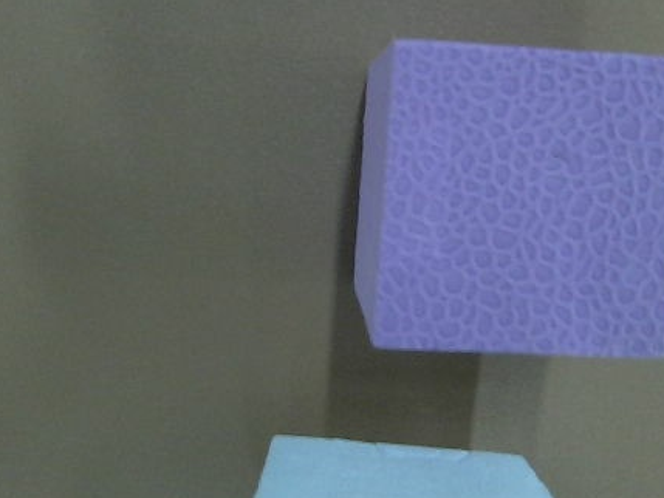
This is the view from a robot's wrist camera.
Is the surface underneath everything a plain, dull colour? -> Yes, it is
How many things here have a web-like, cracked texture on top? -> Just one
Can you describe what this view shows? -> A purple block with a raised, web-like pattern on its face sits at the right, partly cut off by the edge. A light blue object pokes in at the bottom, and the rest is a plain grey-brown surface with soft shadows.
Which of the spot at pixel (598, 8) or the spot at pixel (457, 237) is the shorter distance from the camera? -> the spot at pixel (457, 237)
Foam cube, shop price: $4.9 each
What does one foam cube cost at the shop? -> One foam cube costs $4.9.
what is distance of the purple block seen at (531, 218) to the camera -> about 5.5 inches
